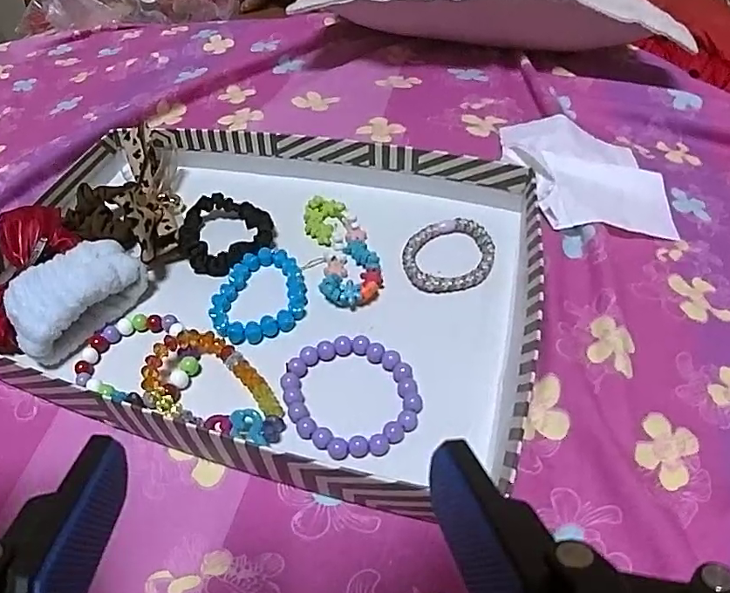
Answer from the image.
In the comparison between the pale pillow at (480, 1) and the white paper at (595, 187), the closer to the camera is the white paper.
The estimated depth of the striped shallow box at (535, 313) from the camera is 253 mm.
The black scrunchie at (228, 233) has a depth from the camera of 349 mm.
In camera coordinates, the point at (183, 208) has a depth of 365 mm.
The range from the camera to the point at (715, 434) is 239 mm.
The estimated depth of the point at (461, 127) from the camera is 451 mm.
